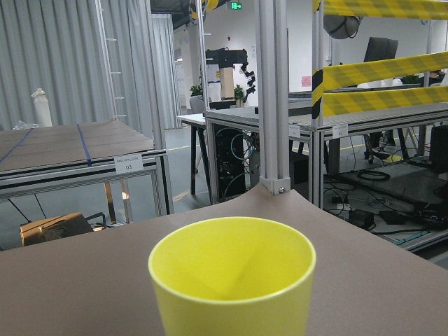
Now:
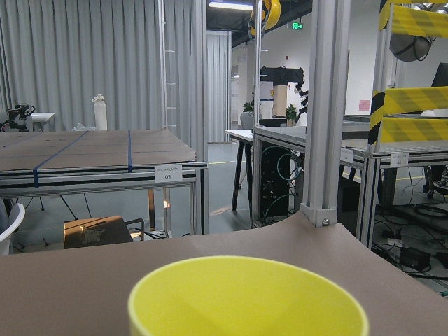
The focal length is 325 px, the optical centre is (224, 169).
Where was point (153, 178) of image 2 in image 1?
[114, 169]
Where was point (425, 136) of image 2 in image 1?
[360, 108]
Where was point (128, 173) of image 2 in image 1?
[88, 167]
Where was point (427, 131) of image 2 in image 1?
[361, 102]
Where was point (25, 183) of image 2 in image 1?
out of view
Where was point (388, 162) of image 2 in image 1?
[331, 134]
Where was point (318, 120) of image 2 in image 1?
[267, 103]
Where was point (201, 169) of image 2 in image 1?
[161, 156]
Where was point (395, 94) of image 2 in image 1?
[332, 71]
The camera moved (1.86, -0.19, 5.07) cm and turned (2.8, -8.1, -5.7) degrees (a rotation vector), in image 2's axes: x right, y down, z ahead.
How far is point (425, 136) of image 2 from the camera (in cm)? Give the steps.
Same point in image 1: (360, 108)
Lens distortion: small
Corrected for the turn = (360, 108) rotated by (-2.8, 8.1, 5.7) degrees = (422, 137)
Disparity in x = 422 - 425 = -3 px, too small to triangulate
Estimated depth ~ 122.8 cm
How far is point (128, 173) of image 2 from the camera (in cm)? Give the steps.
Same point in image 1: (88, 167)
Lens distortion: small
Corrected for the turn = (88, 167) rotated by (-2.8, 8.1, 5.7) degrees = (139, 172)
Disparity in x = 139 - 128 = 11 px
Pixels from centre = 139 - 224 = -85 px
Depth = (focal length * move right - pixels from centre * move ahead) / disparity = (325 * 1.86 - (-85) * 5.07) / 11 = (604.5 - (-430.95)) / 11 = 1035.45 / 11 = 94.1 cm
